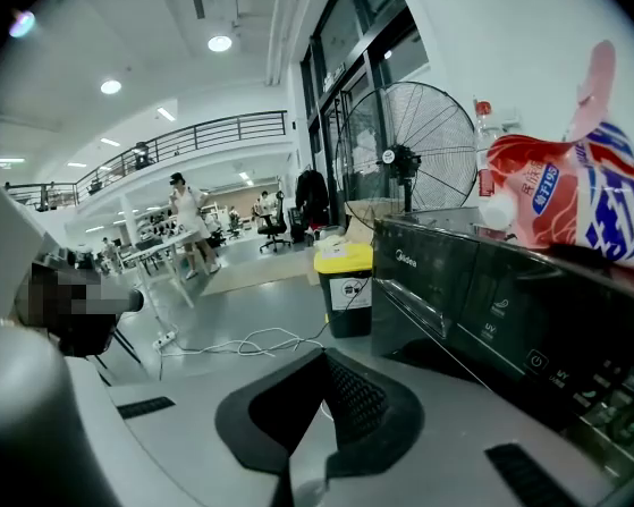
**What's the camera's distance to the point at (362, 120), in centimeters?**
About 187.4 centimeters.

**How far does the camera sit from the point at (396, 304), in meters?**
0.264 meters from the camera.

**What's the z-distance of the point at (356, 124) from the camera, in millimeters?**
About 2029 millimeters.

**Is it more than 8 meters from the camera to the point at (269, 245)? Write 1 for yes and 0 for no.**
0

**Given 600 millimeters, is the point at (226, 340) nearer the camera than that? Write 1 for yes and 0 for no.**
0

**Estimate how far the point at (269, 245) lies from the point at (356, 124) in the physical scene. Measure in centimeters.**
It's about 299.8 centimeters.

